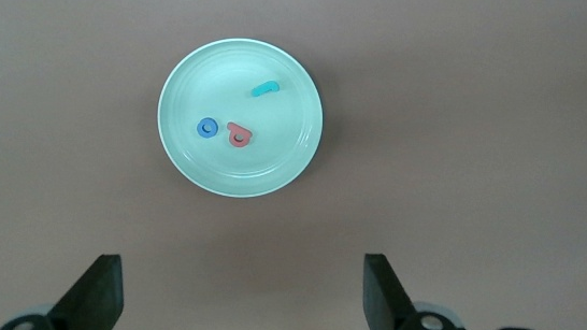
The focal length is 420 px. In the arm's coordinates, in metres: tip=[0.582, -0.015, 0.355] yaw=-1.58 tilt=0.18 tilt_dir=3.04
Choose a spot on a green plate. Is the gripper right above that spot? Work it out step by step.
Green plate: at (243, 83)
Going straight down, the gripper lands at: (265, 80)
Gap right in the image ~ -0.027 m
Gap up in the image ~ -0.003 m
Image right, in the arm's axes = (cos(yaw), sin(yaw)) = (cos(-1.58), sin(-1.58)) = (-0.009, -1.000)
Image up, in the arm's axes = (-sin(yaw), cos(yaw)) = (1.000, -0.009)
Move = gap right * image right + gap up * image up = -0.027 * (-0.009, -1.000) + (-0.003) * (1.000, -0.009) = (-0.003, 0.027) m
New position = tip + move = (0.582, -0.015) + (-0.003, 0.027) = (0.579, 0.012) m
Distance to move = sqrt((-0.003)**2 + 0.027**2) = 0.027 m
Lined up (within 0.02 m)? 0.027 >= 0.02, so no
